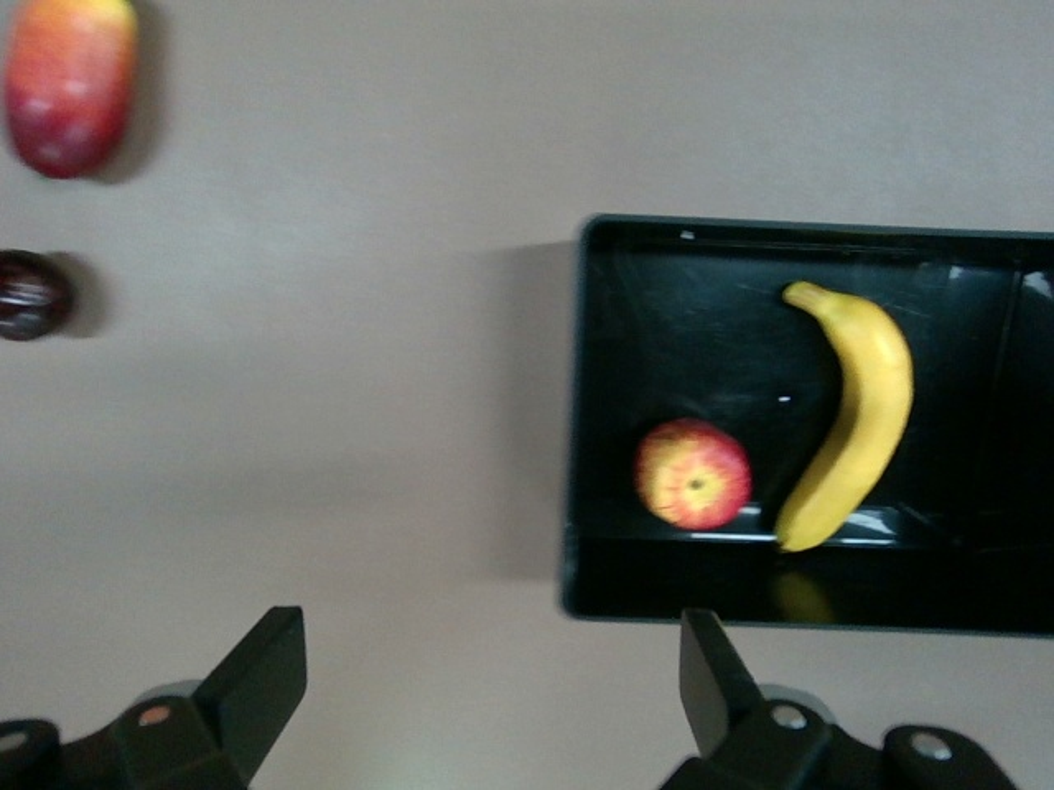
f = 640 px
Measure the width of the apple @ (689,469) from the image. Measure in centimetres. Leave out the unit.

7.4

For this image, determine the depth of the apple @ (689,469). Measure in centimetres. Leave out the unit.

40.5

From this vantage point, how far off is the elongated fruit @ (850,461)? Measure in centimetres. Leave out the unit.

43.4

